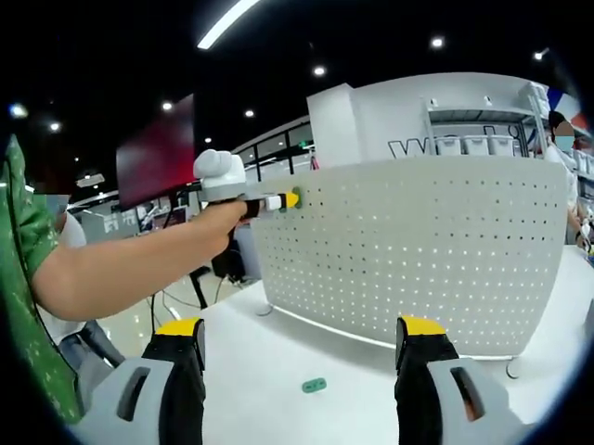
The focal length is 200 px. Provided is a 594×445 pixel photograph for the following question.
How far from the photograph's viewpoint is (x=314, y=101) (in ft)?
8.35

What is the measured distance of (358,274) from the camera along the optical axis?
1.148 ft

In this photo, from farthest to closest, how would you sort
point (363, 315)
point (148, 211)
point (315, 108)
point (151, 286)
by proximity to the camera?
point (148, 211)
point (315, 108)
point (363, 315)
point (151, 286)

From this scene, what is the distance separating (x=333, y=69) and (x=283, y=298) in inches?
126.08

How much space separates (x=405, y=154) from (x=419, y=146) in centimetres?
23.8

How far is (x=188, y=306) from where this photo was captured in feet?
6.58

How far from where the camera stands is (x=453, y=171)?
7.99 inches

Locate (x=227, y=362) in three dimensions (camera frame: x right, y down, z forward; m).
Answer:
(-0.165, 0.303, 0.350)

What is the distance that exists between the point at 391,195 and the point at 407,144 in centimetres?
251.2

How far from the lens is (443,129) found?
1.76 m

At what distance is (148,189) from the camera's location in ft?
2.07

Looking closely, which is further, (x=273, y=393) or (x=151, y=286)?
(x=273, y=393)

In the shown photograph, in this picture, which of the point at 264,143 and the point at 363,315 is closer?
the point at 363,315

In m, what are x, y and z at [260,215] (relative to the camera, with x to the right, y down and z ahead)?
(-0.065, -0.022, 0.314)

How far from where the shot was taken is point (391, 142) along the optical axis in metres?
2.29

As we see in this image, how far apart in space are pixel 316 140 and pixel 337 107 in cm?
61.6

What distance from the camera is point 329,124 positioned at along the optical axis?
99.15 inches

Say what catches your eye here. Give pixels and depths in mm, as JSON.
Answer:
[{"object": "plate", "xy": [419, 250], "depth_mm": 266}, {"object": "white table", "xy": [270, 351], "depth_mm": 384}, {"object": "hook", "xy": [297, 194], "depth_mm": 392}]
